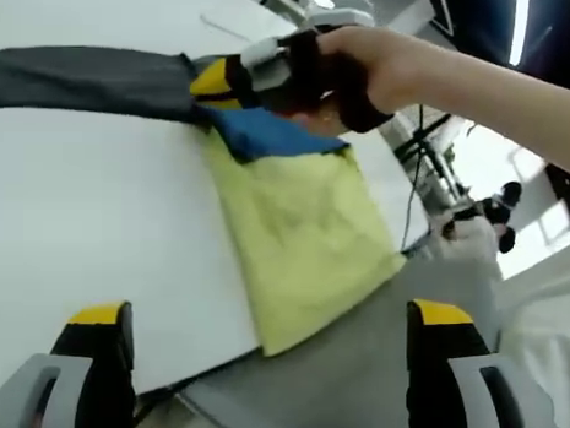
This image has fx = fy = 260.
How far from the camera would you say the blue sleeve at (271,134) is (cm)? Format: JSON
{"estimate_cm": 33.3}
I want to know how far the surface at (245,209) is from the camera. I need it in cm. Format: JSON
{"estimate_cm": 22.4}
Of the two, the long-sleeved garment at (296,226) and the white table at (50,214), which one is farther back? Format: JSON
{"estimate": "long-sleeved garment"}
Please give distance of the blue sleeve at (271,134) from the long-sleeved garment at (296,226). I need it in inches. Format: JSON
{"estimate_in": 5.3}
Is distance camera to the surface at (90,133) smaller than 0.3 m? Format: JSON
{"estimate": true}
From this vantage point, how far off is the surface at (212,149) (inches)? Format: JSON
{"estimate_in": 9.9}
